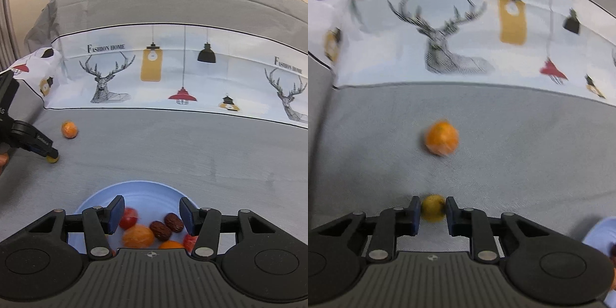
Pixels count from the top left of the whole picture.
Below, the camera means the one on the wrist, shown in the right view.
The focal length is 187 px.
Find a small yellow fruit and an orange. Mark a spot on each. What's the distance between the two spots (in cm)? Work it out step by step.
Small yellow fruit: pixel (433, 210), depth ≈ 14.5 cm
Orange: pixel (442, 138), depth ≈ 19.5 cm
Offset across the image ≈ 6.3 cm
Depth offset = 19.5 - 14.5 = 5.0 cm
Distance = √(offset across the image² + depth offset²) = √(6.3² + 5.0²) = 8.0 cm
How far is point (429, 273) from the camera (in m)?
0.052
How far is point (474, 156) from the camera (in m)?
0.225
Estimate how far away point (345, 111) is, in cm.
24.7
